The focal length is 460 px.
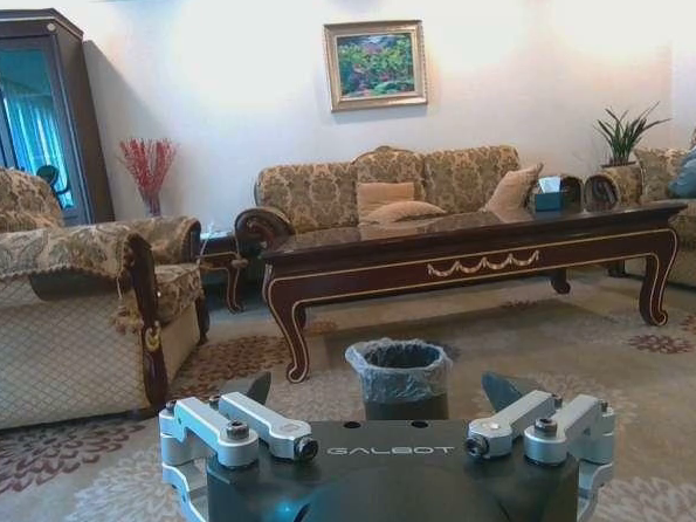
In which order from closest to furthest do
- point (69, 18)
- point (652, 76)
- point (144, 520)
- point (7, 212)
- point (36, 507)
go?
point (144, 520)
point (36, 507)
point (7, 212)
point (69, 18)
point (652, 76)

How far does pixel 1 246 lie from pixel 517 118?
3743 mm

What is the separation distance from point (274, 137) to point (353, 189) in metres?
0.793

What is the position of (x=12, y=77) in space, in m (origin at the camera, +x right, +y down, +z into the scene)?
(-2.250, -1.226, 3.117)

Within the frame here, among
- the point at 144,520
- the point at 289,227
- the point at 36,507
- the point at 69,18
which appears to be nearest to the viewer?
the point at 144,520

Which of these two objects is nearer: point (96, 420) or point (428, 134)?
point (96, 420)

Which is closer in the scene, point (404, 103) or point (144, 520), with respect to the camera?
point (144, 520)

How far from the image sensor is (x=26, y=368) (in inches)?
57.89

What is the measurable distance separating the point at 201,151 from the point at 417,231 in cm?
243.5

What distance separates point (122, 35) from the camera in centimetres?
350.8

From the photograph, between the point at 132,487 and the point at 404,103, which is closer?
the point at 132,487

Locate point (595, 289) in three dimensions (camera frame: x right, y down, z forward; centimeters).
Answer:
(142.7, 16.6, 262.3)

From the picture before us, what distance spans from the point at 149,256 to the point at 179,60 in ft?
8.415

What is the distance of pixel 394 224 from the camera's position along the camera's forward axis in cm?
238.6

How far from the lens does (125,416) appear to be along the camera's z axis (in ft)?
5.280

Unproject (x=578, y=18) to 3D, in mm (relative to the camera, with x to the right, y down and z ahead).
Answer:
(1931, -2035, 3877)

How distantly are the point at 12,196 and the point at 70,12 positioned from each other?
2283 mm

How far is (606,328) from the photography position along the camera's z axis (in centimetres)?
196.3

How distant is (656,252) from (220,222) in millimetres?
2944

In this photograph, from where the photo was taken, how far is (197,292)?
2084mm

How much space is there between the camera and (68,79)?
3163mm

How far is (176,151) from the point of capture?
3639 millimetres

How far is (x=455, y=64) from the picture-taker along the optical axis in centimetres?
381.1
